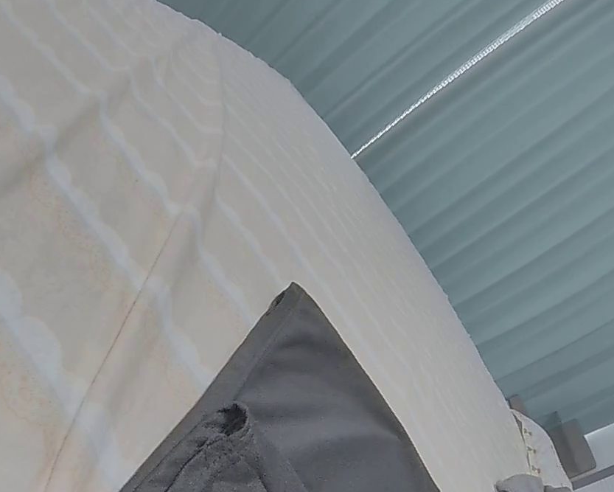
> Please estimate how far the surface at column 233, row 326 lies from the surface at column 251, row 250.
around 9.8cm
> How much distance separates the camera from the surface at column 243, row 316?
around 25.7cm
> What's the distance to the surface at column 40, row 147 from the camera position?
around 19.2cm
> For this image, is the surface at column 8, row 429 less than 20cm away from the camera? Return a boolean.
true
> How far away from the viewer does the surface at column 233, row 326 sit?
around 24.1cm
